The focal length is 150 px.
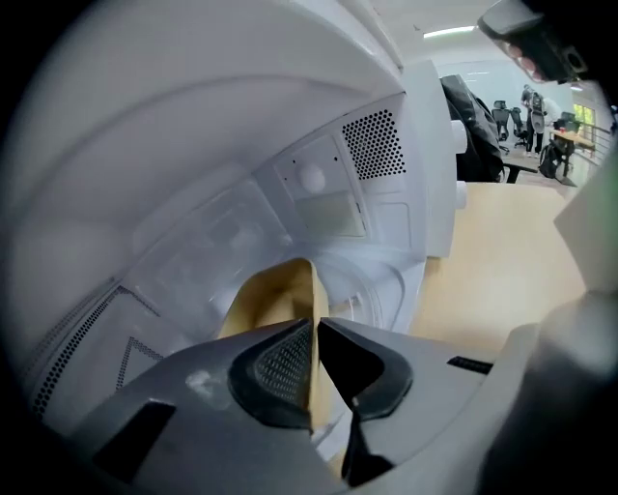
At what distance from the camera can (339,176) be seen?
15.0 centimetres

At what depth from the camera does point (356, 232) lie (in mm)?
188

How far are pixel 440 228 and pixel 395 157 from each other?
0.112 meters

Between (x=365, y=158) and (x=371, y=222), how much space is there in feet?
0.241

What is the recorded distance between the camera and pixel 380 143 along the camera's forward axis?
10.1 cm

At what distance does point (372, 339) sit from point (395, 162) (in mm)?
133

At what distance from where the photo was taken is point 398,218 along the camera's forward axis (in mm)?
139

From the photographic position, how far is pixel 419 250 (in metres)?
0.146

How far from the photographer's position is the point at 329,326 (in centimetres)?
8.2

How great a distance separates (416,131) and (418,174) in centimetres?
3.6

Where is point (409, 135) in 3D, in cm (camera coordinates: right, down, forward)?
(7.7, -8.6, 8.3)

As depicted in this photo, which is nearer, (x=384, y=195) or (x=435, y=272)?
(x=384, y=195)

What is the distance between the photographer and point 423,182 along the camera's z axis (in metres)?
0.100

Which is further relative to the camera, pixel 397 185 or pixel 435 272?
pixel 435 272

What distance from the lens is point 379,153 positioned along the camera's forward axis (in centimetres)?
10.8

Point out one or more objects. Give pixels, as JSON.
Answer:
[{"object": "tan container", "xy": [275, 301]}]

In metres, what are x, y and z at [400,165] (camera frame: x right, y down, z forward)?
(0.077, -0.070, 0.104)
